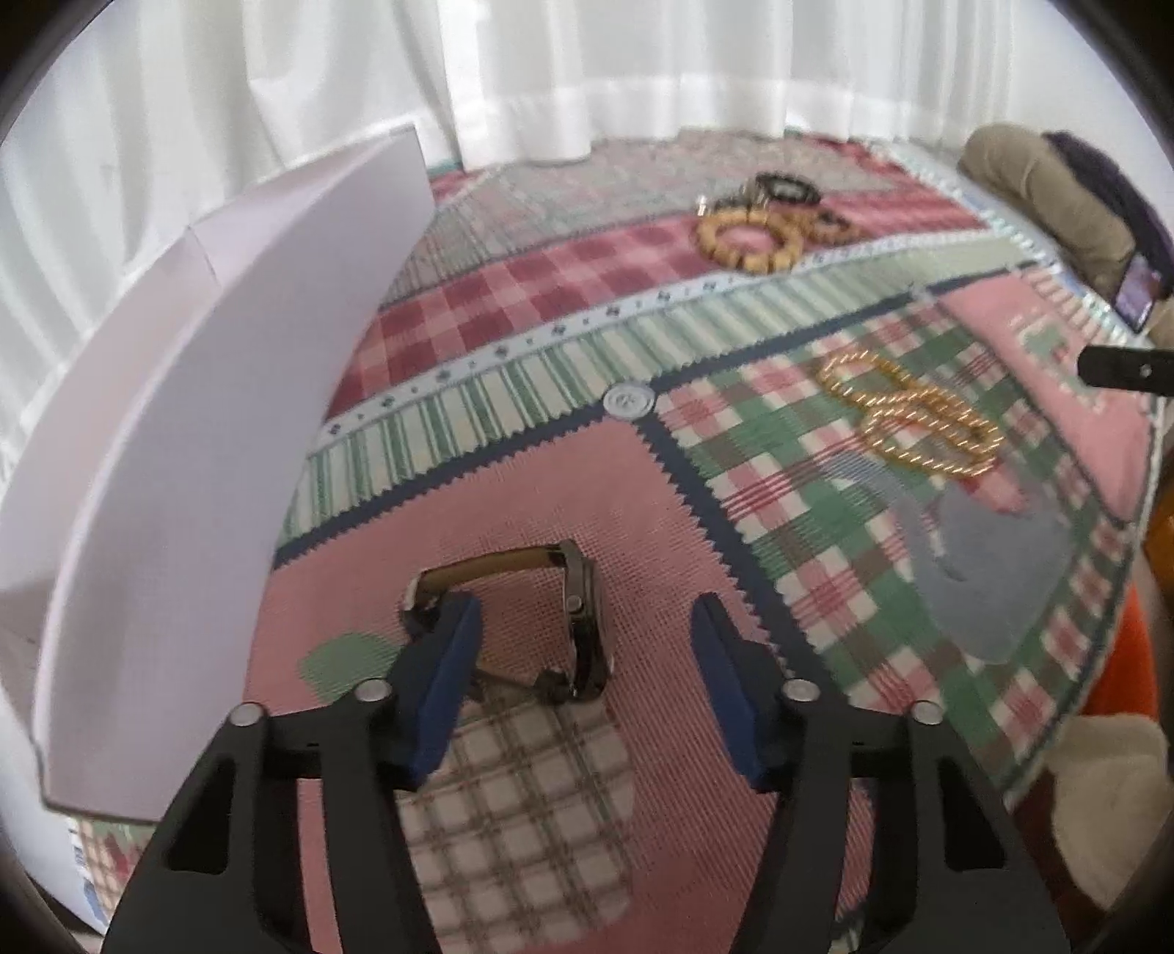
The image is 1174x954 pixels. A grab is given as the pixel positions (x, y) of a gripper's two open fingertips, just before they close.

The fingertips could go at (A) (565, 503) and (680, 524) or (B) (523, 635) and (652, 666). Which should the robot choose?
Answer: B

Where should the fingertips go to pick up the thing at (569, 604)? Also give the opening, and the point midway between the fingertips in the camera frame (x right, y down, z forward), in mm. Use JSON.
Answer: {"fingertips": [[511, 699], [635, 602]], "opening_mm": 51, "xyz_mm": [-3, 53, 138]}

